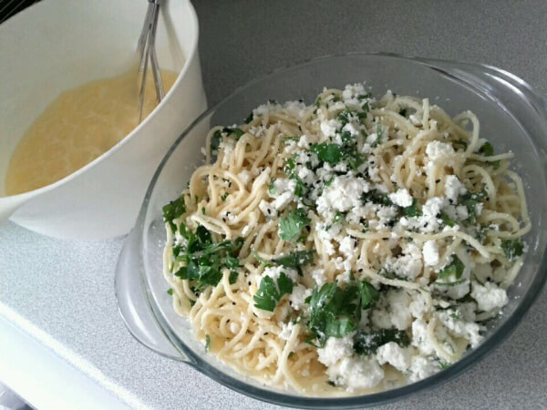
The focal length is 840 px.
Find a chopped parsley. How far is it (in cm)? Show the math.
Location: (338, 309)
Endpoints: (308, 338), (371, 285)
Size in pixels = √((371 − 308)² + (338 − 285)²) = 82 px
Real size ≈ 4.6 cm
Depth = focal length × real size ÷ size in pixels = 840 × 4.6 ÷ 82 = 47.1 cm
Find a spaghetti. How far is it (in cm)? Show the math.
Location: (346, 242)
Endpoints: (166, 272), (524, 210)
Size in pixels = √((524 − 166)² + (272 − 210)²) = 363 px
Real size ≈ 21.6 cm
Depth = focal length × real size ÷ size in pixels = 840 × 21.6 ÷ 363 = 50.0 cm
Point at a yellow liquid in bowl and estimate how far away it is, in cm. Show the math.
Location: (80, 128)
Endpoints: (5, 181), (168, 70)
Size in pixels = √((168 − 5)² + (181 − 70)²) = 197 px
Real size ≈ 14.0 cm
Depth = focal length × real size ÷ size in pixels = 840 × 14.0 ÷ 197 = 59.7 cm
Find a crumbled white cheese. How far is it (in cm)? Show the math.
Location: (356, 373)
Endpoints: (326, 373), (383, 373)
Size in pixels = 383 − 326 = 57 px
Real size ≈ 3.1 cm
Depth = focal length × real size ÷ size in pixels = 840 × 3.1 ÷ 57 = 45.7 cm
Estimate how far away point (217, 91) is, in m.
0.673
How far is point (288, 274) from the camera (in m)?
0.486
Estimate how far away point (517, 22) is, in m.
0.658
